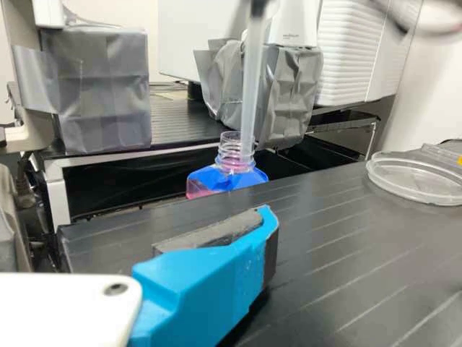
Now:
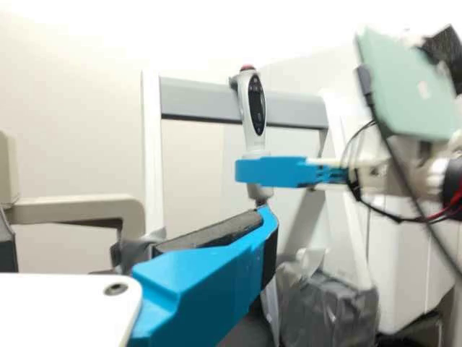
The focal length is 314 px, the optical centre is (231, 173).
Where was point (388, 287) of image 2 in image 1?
[334, 57]
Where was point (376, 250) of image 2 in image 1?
[328, 15]
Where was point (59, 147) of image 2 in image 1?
out of view
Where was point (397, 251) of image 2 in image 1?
[350, 14]
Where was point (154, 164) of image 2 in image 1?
out of view
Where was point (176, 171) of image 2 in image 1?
out of view
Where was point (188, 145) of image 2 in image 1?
out of view
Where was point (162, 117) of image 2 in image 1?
out of view
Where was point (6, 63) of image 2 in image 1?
out of view
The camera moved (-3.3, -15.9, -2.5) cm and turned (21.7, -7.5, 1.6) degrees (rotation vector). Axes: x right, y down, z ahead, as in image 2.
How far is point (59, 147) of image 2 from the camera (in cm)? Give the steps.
In image 1: out of view, so can't triangulate
Estimated depth ≈ 100.8 cm
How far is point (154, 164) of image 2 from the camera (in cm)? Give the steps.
In image 1: out of view, so can't triangulate
Estimated depth ≈ 36.1 cm
